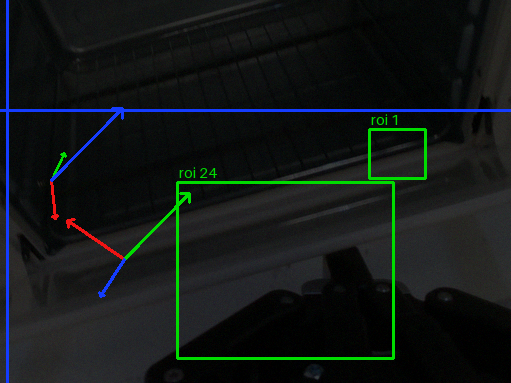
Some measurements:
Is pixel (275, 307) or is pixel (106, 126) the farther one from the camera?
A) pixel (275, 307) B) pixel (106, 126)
B)
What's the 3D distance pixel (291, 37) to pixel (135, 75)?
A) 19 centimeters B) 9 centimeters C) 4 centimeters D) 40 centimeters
A)
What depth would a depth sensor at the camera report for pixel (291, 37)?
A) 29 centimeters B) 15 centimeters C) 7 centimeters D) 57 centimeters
D)
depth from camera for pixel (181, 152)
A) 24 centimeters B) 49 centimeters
B)
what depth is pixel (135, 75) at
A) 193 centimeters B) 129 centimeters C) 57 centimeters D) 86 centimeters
C)
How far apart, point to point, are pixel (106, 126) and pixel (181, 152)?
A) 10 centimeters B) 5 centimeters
A)
